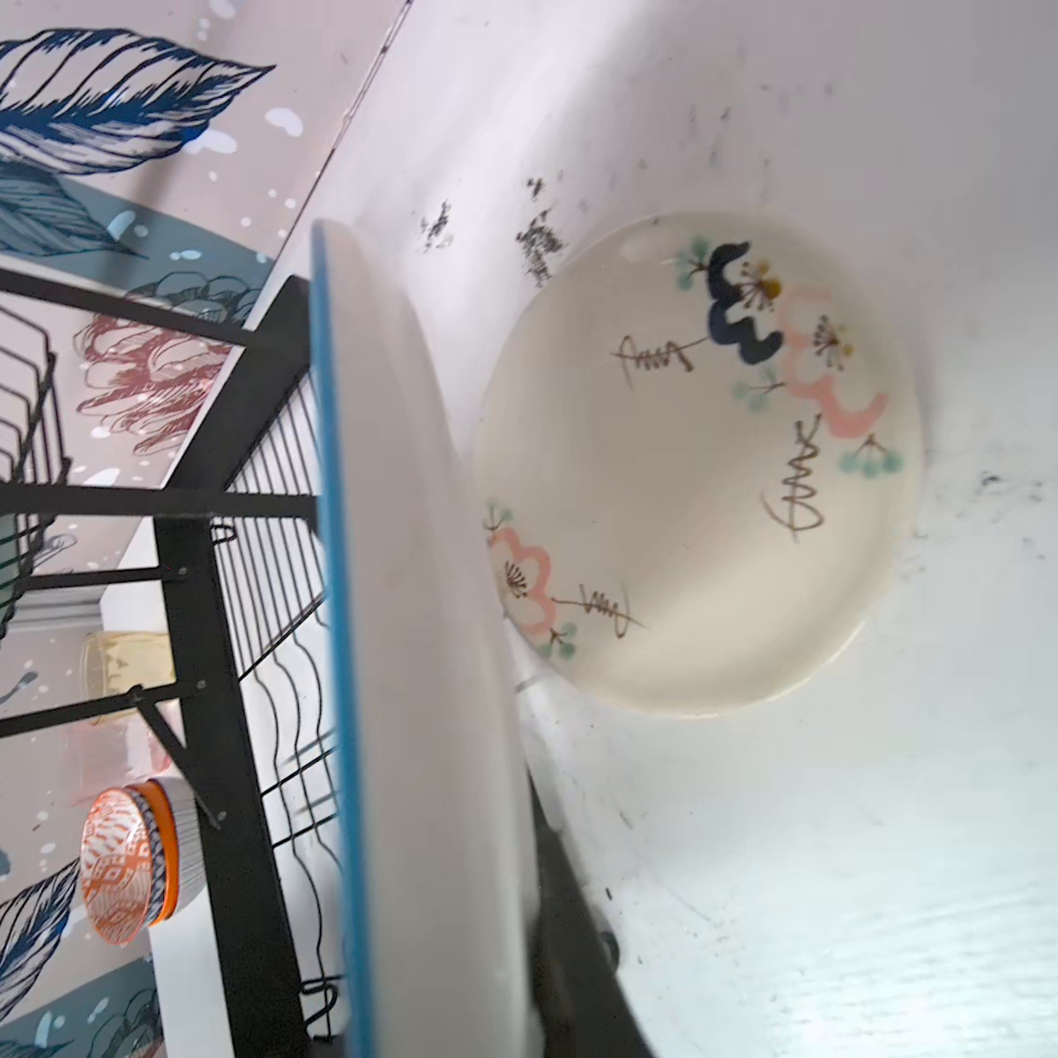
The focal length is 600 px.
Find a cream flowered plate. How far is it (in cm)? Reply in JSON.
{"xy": [700, 443], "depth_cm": 25.1}
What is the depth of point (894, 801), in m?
0.210
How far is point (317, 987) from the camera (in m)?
0.422
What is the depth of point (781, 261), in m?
0.220
